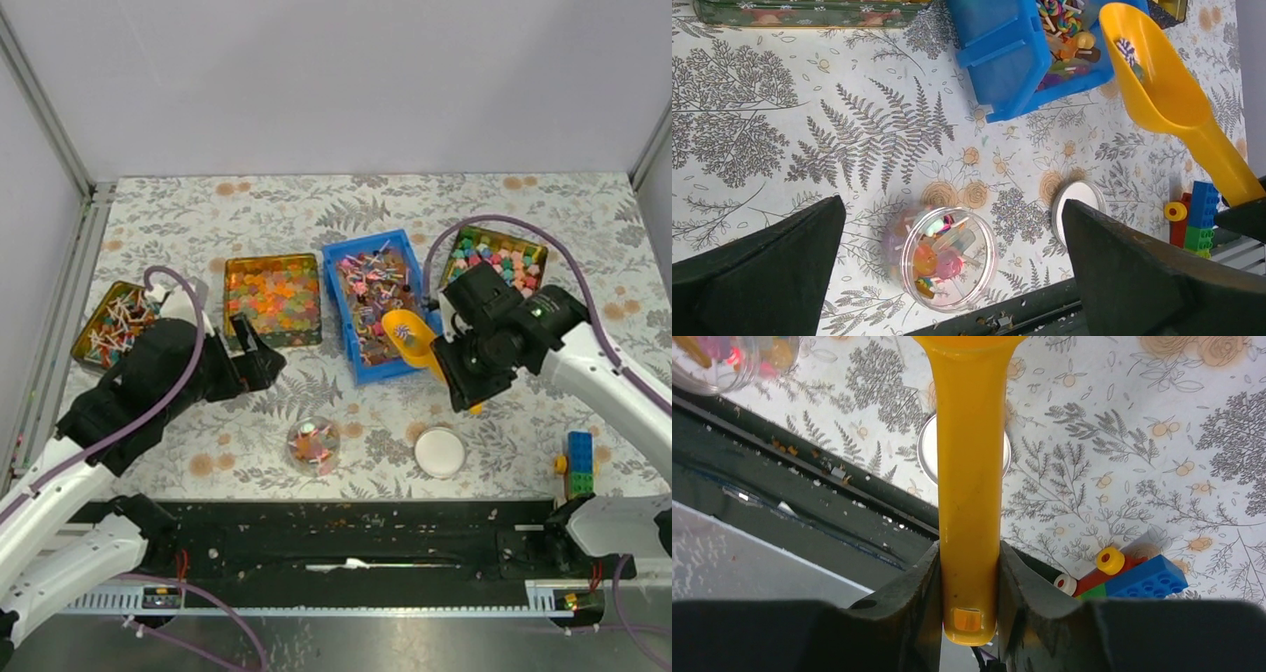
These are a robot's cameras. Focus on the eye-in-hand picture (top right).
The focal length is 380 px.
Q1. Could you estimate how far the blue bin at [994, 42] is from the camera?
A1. 31.7 centimeters

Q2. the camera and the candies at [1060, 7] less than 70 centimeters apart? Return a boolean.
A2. true

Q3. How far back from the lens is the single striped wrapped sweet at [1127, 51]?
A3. 30.4 centimeters

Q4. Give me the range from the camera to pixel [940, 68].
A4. 36.4 centimeters

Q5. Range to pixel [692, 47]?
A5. 25.6 centimeters

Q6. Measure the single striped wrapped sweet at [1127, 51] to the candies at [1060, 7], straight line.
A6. 10.4 centimeters

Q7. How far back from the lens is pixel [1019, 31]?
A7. 28.8 centimeters

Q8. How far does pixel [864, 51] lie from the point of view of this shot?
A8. 32.3 centimeters

